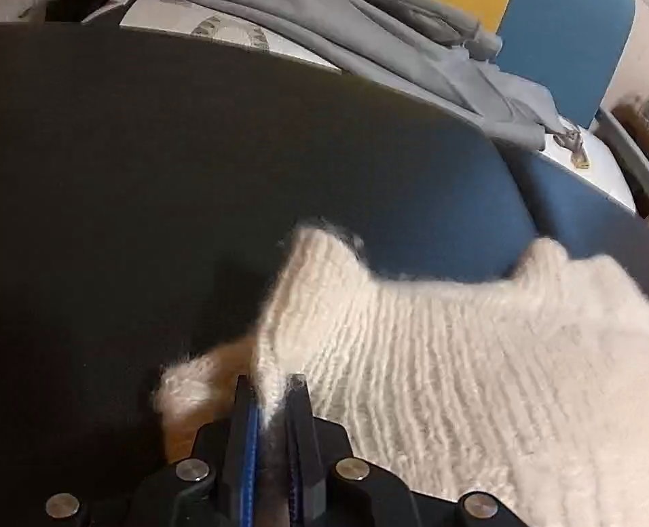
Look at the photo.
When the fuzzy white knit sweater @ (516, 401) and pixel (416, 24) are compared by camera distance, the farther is pixel (416, 24).
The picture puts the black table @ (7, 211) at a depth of 14.0 centimetres.
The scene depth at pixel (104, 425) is 11.0 centimetres.
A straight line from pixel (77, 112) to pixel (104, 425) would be 17.1 centimetres long.
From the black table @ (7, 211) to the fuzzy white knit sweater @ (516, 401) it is 22.6 centimetres.
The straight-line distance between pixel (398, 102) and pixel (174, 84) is 17.5 centimetres.
